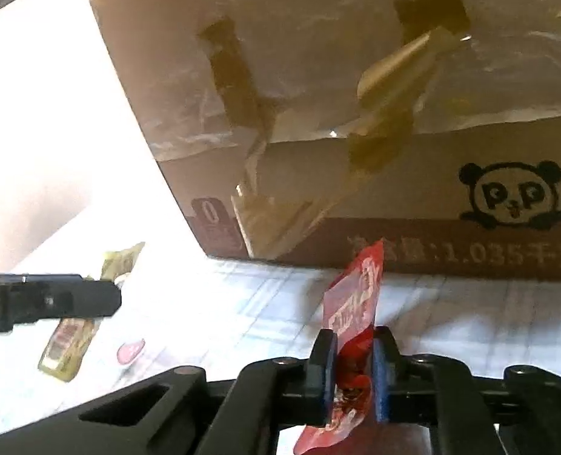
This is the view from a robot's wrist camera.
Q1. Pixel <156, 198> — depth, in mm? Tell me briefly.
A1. 542mm.

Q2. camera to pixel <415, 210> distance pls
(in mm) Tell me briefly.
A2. It's roughly 217mm from the lens.

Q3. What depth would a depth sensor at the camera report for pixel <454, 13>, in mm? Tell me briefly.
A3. Roughly 150mm from the viewpoint.

